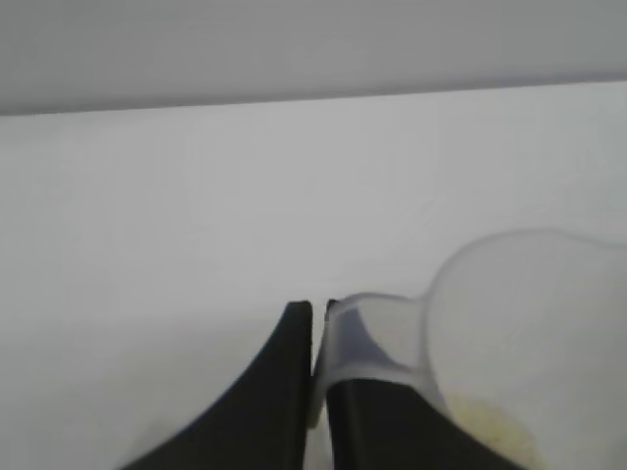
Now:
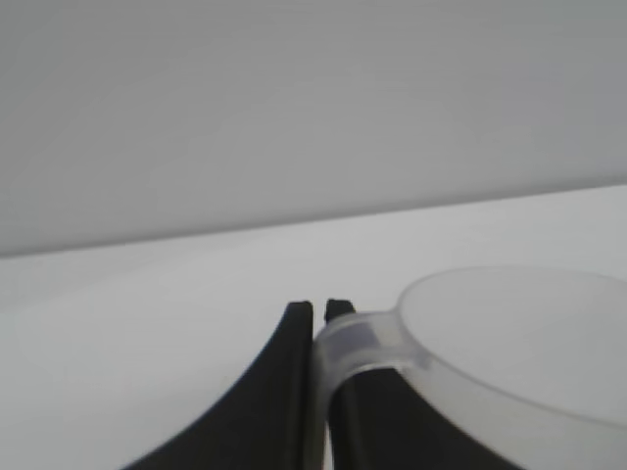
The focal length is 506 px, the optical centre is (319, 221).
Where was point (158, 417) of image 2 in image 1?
[2, 291]
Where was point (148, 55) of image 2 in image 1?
out of view
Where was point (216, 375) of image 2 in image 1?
[91, 243]
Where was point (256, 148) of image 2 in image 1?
out of view
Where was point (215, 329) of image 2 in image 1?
[94, 191]
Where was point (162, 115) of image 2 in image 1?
out of view
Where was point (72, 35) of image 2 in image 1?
out of view
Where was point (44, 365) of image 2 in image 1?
out of view
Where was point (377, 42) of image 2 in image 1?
out of view
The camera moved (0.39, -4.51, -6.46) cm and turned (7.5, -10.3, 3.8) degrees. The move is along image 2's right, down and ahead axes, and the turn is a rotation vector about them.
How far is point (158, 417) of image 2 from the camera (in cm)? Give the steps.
Match in image 1: (2, 291)
Lens distortion: small
Without the rotation = (2, 291) rotated by (-7.5, 10.3, -3.8) degrees = (117, 368)
Parallax in y = 368 - 417 = -49 px
Pixels from centre = 368 - 221 = 147 px
Depth = (focal length * move down - pixels from centre * move ahead) / parallax = (506 * (-4.51) - 147 * (-6.46)) / (-49) = (-2282.06 - (-949.62)) / (-49) = -1332.44 / (-49) = 27.2 cm
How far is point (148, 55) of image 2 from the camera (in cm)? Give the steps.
Match in image 1: out of view, so can't triangulate
Estimated depth ~ 34.8 cm
